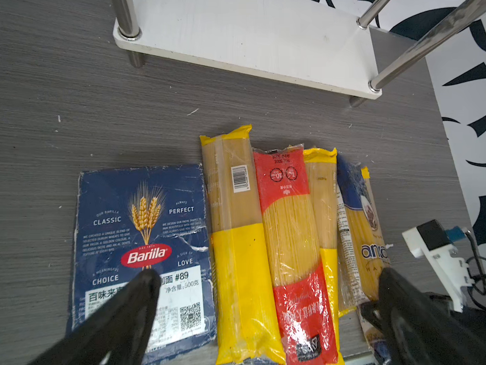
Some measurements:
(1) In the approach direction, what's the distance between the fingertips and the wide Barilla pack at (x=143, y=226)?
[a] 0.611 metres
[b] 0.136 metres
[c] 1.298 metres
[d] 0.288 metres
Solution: [b] 0.136 metres
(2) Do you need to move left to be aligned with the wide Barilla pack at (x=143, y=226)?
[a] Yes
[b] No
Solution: [a] Yes
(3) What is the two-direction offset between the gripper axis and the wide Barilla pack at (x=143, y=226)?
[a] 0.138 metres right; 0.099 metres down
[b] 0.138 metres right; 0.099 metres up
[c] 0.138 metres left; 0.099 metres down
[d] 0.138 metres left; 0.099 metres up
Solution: [c] 0.138 metres left; 0.099 metres down
